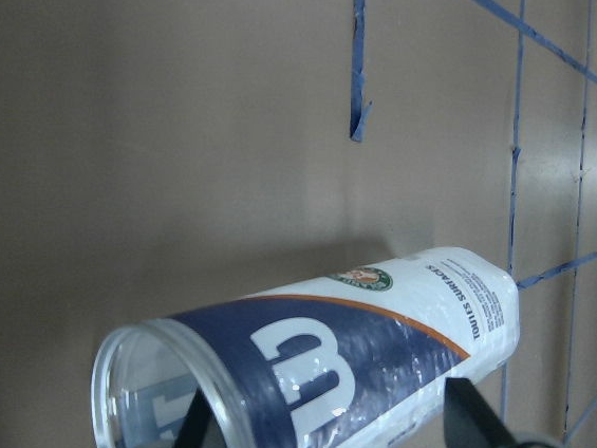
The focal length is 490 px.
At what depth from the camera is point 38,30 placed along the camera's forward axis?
146 millimetres

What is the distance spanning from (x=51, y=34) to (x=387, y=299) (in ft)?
0.48

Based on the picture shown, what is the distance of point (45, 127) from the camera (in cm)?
15.0

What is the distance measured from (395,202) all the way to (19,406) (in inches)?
8.66

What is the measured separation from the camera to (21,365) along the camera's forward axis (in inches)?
5.88

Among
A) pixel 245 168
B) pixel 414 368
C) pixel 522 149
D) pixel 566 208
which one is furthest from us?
pixel 566 208

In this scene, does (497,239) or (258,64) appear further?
(497,239)

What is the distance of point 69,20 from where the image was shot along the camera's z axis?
15.2 cm

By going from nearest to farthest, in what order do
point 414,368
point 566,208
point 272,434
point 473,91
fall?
point 272,434
point 414,368
point 473,91
point 566,208

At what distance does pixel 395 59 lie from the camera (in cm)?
28.8

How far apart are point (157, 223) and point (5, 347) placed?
62 millimetres

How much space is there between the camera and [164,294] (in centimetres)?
18.5

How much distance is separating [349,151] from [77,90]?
0.14m

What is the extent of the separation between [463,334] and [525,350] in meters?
0.35

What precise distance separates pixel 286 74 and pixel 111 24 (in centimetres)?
8.4

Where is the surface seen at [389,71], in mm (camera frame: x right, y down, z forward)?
(53, -89, 284)

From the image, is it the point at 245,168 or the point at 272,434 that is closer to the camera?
the point at 272,434

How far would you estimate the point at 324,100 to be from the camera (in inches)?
9.63

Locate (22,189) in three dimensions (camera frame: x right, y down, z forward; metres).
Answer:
(-0.083, -0.010, 0.146)

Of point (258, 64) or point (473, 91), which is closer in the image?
point (258, 64)

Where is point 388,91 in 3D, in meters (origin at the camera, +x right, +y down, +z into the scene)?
(0.052, -0.077, 0.285)

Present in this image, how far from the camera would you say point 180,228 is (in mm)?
188

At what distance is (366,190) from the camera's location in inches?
10.85
